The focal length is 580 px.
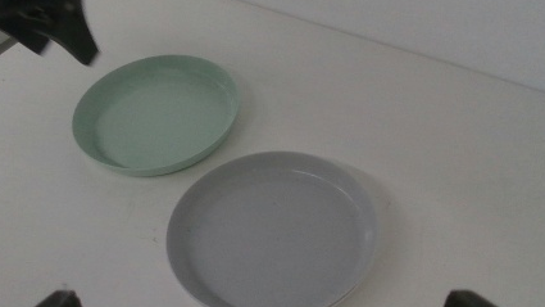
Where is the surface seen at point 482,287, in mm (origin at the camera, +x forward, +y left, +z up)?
(489, -173, -110)

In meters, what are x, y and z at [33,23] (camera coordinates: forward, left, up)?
(0.531, 0.220, 0.120)

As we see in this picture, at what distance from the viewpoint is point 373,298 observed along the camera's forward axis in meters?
0.486

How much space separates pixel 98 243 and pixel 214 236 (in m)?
0.113

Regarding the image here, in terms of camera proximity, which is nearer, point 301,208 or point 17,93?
point 301,208

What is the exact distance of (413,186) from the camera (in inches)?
22.01

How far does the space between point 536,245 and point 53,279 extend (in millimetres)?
429

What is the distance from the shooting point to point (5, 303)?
1.648 ft

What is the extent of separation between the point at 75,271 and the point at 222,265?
138mm

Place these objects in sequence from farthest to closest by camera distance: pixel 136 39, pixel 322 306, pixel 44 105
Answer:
pixel 136 39 → pixel 44 105 → pixel 322 306

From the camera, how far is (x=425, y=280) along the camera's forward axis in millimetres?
494

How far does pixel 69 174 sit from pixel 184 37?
0.245 m

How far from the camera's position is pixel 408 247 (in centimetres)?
51.7

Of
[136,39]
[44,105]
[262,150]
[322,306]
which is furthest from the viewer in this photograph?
[136,39]

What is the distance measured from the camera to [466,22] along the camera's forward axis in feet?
2.069

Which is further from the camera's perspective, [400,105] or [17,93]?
[17,93]

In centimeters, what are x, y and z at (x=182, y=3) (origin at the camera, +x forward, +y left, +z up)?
(80.2, 12.4, 20.6)

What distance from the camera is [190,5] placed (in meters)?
0.797

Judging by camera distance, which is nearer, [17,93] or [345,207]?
[345,207]

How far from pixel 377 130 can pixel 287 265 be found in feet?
0.610

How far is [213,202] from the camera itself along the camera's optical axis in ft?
1.834

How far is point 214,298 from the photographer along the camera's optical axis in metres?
0.483

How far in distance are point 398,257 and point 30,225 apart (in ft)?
1.161
